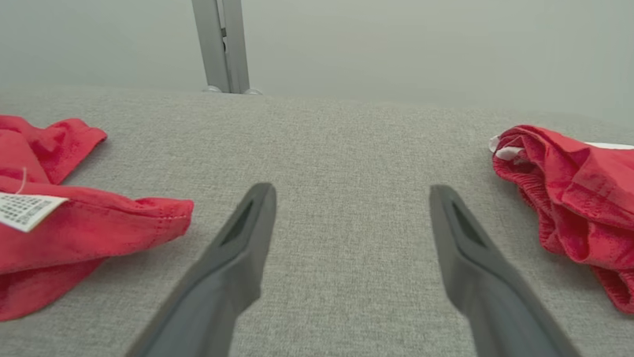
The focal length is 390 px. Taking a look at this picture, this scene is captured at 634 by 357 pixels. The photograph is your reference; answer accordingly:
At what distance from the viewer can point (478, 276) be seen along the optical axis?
7.7 centimetres

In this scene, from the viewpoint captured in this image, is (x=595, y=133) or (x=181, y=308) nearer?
(x=181, y=308)

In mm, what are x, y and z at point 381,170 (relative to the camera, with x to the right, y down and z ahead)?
(48, -6, 287)

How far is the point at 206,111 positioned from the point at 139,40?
0.411 metres

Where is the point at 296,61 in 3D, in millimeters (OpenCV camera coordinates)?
(-37, -206, 678)

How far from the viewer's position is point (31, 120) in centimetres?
34.2

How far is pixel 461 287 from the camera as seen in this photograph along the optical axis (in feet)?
0.271

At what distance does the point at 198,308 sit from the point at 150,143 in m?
0.266

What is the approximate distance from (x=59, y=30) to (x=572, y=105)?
3.054 ft

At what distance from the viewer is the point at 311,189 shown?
266mm

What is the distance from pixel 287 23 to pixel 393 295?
54.9 cm

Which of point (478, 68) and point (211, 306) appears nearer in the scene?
point (211, 306)

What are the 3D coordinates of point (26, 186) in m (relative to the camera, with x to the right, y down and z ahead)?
(-0.139, 0.004, 0.190)

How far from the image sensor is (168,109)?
36.9 cm

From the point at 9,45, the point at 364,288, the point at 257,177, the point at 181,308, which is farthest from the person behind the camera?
the point at 9,45

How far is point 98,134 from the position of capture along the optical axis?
0.294 metres

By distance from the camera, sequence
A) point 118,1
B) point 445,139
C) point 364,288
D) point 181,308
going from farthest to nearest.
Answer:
point 118,1, point 445,139, point 364,288, point 181,308

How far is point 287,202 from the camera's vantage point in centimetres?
25.5

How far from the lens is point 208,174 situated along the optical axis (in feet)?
0.905

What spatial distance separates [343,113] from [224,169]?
0.459 feet

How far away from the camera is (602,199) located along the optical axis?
182mm

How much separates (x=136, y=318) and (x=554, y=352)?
183mm

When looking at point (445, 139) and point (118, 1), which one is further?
point (118, 1)
